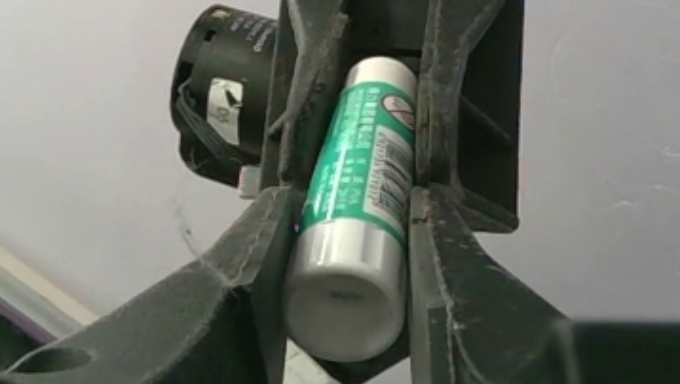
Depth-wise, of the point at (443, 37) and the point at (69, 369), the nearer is the point at (69, 369).
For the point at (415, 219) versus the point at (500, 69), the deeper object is the point at (500, 69).
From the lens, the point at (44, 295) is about 88.1cm away.
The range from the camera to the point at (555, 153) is 68.3cm.
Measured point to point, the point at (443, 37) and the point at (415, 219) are 7.7cm apart.
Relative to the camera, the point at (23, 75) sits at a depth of 78.2cm.
